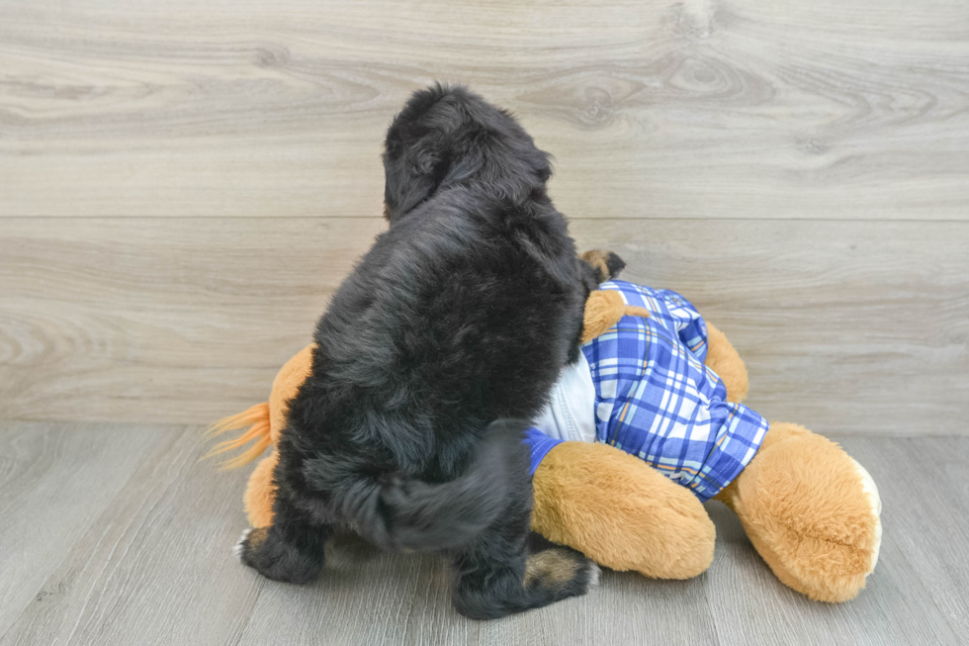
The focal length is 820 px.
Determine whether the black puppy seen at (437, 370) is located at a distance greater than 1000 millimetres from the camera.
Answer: No.
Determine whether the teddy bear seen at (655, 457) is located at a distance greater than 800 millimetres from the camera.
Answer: No.
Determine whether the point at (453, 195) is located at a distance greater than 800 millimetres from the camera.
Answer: No.
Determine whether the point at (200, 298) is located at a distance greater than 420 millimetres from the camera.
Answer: Yes.
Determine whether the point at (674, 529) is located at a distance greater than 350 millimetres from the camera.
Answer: Yes.
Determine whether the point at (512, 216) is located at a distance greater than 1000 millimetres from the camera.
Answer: No.
